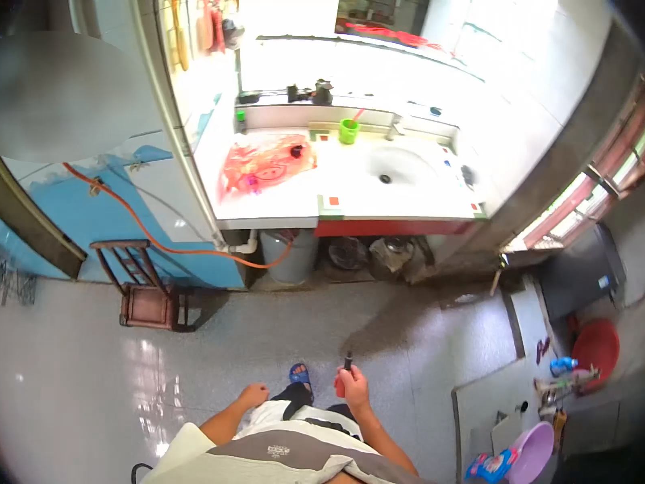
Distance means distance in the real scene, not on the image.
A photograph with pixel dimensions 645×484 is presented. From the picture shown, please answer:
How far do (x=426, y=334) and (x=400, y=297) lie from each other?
0.984ft

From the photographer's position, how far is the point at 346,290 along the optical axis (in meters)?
1.46

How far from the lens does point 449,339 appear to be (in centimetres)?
137.8

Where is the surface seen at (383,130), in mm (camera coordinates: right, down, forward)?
(287, -523, 1049)

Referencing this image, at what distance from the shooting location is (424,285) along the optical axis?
1.50 m

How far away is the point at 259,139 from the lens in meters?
0.87

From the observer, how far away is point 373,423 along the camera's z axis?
0.43 meters

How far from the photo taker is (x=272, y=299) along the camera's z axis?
53.95 inches

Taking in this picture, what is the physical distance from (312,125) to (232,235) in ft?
1.99

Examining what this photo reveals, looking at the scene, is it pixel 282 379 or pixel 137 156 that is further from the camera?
pixel 282 379

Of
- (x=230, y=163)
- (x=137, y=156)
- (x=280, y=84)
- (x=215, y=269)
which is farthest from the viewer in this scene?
(x=215, y=269)

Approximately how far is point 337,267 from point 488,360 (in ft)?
4.18

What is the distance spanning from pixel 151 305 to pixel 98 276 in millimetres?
395

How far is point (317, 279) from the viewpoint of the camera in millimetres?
1404

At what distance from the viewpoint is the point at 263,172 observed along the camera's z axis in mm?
858

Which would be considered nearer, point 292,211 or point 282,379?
point 292,211

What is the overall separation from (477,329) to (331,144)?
1542mm

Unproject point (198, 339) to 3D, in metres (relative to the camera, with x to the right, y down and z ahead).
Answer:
(-0.687, 0.541, 1.177)

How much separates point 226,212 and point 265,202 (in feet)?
0.46

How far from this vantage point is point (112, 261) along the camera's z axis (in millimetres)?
825

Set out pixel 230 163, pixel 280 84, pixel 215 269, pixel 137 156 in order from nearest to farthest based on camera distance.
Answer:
pixel 137 156
pixel 230 163
pixel 280 84
pixel 215 269

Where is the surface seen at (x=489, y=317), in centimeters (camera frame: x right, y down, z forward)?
(125.4, 55.8, 147.9)

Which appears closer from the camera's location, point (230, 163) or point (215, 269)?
point (230, 163)
